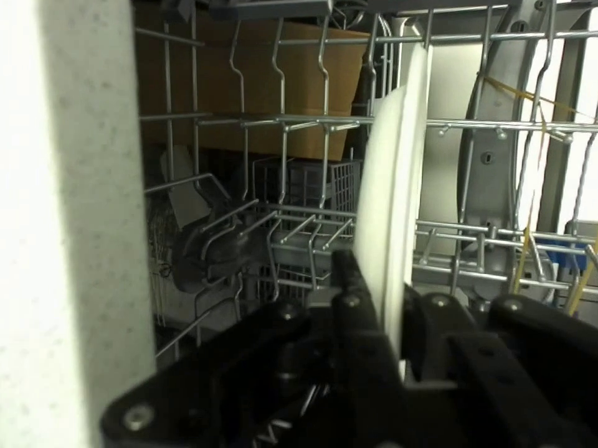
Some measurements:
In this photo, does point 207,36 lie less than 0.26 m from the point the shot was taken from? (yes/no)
no
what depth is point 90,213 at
0.104 m
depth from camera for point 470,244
0.353 m
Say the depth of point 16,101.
0.090 m
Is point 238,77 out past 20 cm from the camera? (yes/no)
yes
